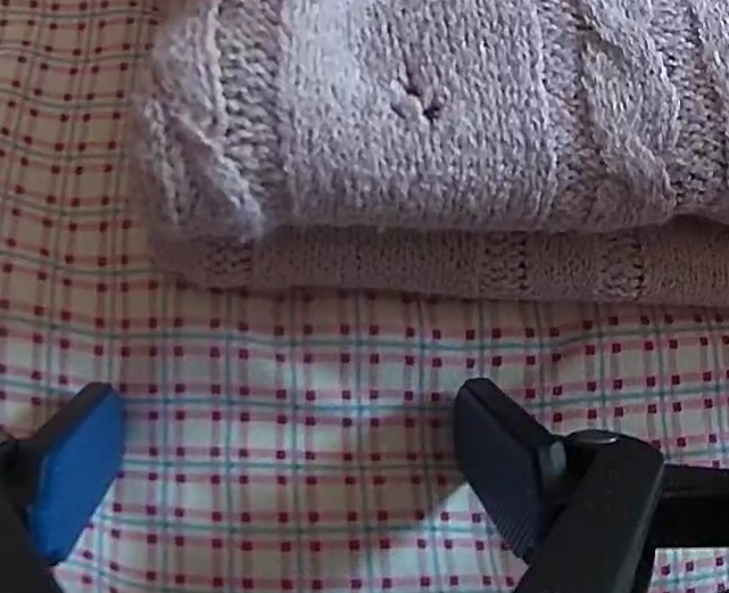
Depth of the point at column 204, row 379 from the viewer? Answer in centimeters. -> Maybe 14.9 centimeters.
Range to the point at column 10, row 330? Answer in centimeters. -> Roughly 14.8 centimeters.
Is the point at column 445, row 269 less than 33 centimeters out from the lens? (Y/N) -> Y
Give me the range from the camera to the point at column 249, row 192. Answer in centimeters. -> About 11.7 centimeters from the camera.
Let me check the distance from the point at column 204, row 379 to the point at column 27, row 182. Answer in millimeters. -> Close to 56 millimeters.
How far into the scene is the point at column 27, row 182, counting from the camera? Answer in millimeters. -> Estimated at 162 millimeters.
